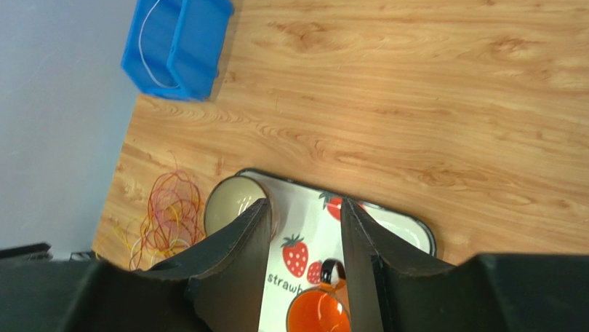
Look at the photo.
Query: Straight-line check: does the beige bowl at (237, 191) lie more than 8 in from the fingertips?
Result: Yes.
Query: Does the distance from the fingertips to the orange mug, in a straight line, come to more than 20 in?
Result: No.
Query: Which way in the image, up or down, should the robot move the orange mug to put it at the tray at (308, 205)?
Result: up
